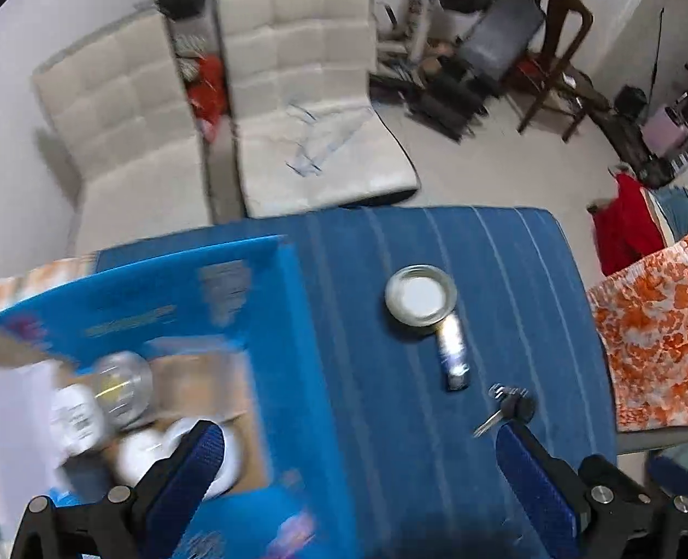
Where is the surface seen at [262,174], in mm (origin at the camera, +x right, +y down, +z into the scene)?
(-194, -254, 755)

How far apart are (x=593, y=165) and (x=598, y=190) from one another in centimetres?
22.8

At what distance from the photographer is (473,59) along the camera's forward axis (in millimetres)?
1194

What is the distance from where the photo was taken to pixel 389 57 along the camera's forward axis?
5.478 ft

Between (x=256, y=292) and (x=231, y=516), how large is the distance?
0.617ft

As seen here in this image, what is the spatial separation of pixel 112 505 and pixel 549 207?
5.558 feet

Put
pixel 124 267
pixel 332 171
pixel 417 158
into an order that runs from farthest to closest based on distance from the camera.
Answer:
pixel 417 158 > pixel 332 171 > pixel 124 267

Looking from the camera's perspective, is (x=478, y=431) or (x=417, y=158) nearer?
(x=478, y=431)

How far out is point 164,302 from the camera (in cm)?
24.6

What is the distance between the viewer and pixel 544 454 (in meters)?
0.074

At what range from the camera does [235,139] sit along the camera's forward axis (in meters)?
0.815

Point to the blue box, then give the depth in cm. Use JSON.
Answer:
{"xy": [296, 368], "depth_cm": 20.4}

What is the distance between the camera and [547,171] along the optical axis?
4.756ft

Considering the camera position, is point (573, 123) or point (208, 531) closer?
point (208, 531)

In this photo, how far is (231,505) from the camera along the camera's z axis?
8.85 inches

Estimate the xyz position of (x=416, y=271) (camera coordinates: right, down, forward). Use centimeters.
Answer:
(7.0, -0.8, 32.0)

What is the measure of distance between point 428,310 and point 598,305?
1.933 feet

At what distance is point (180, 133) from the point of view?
792 mm
